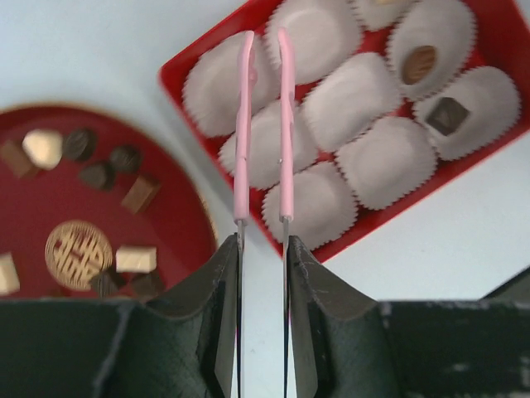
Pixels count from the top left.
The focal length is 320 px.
If the photo were mistakenly rotated 180 degrees and then flipped top-to-bottom, which side of centre would the white paper cup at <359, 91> be on, right or left?
=> Left
Does the part of the round red plate at <41, 202> lie within pixel columns width / 2 to width?
=> No
From the camera's view, which side of the white paper cup, right or left, is farther from the gripper?
=> Right
Does the red tray at <503, 46> appear somewhere other than left of the photo's centre?
=> Yes
